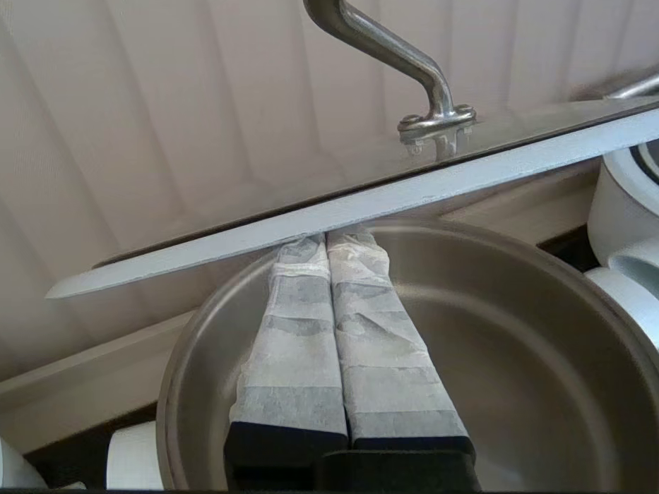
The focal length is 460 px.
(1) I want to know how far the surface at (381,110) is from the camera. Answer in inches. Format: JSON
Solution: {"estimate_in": 18.2}
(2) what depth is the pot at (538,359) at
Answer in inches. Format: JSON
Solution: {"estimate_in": 15.1}
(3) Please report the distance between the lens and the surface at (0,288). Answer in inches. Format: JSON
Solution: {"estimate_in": 16.2}
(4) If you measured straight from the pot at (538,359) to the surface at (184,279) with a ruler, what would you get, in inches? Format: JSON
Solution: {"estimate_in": 13.4}
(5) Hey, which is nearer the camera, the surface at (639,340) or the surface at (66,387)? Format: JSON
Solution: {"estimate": "surface at (639,340)"}
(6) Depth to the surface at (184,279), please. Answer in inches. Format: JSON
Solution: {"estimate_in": 18.8}
